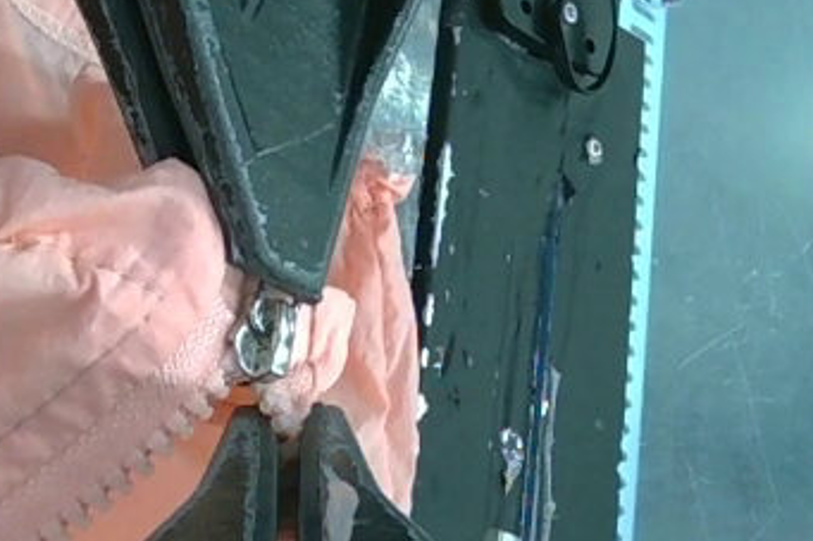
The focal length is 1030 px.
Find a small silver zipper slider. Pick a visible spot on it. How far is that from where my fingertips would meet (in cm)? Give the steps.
Where the fingertips would meet: at (291, 425), depth ≈ 14.9 cm
Small silver zipper slider: at (263, 341), depth ≈ 13.5 cm
Forward = object depth - fingertip depth = 13.5 - 14.9 = -1.4 cm
Right of the fingertips ≈ -0.3 cm
Down from the fingertips ≈ -1.3 cm
Straight-line distance = √(forward² + right² + down²) = √((-1.4)² + (-0.3)² + (-1.3)²) = 1.9 cm
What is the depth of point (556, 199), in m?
0.403
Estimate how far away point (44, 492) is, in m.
0.133
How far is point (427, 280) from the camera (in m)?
0.360
